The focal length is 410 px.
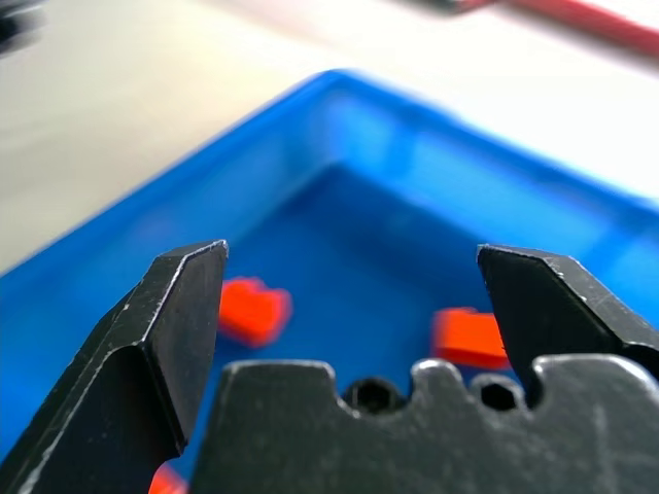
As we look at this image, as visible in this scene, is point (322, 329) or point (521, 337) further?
point (322, 329)

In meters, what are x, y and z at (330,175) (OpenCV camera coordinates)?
(0.003, -0.045, 0.259)

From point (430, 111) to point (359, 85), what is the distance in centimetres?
4.6

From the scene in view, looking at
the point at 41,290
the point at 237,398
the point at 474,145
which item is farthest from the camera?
the point at 474,145

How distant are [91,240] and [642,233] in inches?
9.66

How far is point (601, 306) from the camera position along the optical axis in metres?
0.064

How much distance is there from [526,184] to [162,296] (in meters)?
0.189

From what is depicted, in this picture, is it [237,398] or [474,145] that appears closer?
[237,398]

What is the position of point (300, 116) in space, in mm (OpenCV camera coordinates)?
(-15, -77, 241)

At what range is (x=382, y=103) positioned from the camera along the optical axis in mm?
231

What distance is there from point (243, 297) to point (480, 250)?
11.7 centimetres

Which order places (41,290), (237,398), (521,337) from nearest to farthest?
(237,398) → (521,337) → (41,290)

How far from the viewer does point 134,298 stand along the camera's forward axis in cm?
6.7

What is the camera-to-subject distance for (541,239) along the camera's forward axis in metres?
0.213

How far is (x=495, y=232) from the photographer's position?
22.9 centimetres

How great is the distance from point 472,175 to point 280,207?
0.110m

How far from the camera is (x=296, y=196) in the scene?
0.249 m

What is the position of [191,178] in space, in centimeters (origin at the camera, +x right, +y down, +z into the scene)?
(-6.8, -3.4, 20.6)

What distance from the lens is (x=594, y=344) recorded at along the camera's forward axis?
0.063 m

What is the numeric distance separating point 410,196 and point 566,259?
176 millimetres

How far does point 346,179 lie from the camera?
25.7 centimetres

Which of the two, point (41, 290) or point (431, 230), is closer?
point (41, 290)

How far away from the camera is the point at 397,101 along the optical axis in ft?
0.736
